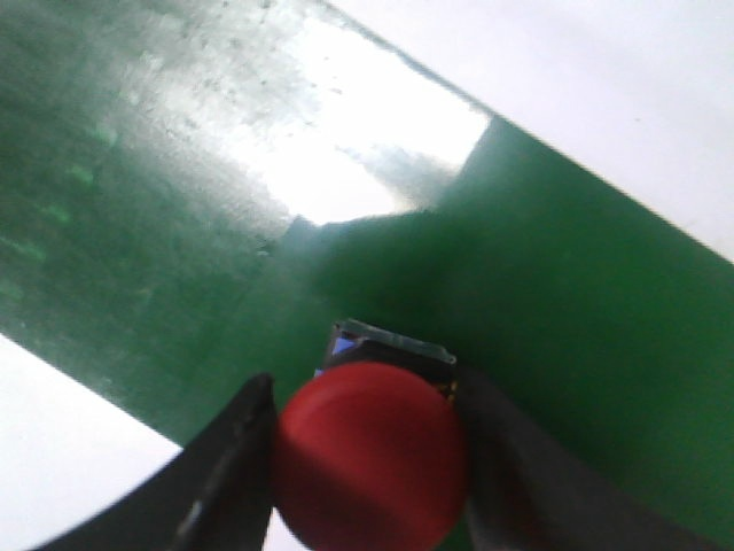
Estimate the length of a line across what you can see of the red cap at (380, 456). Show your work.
True span ≈ 3.2 cm
Opposite edges: (273, 456), (466, 456)
Span in pixels = 466 - 273 = 193 px
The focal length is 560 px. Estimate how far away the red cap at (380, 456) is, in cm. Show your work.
Distance from the camera = focal length × true span / span in pixels = 560 × 3.2 / 193 = 9.3 cm
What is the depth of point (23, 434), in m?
0.261
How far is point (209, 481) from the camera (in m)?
0.076
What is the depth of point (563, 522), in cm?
6.5
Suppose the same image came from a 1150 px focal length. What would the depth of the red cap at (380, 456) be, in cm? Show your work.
Distance from the camera = focal length × true span / span in pixels = 1150 × 3.2 / 193 = 19.1 cm
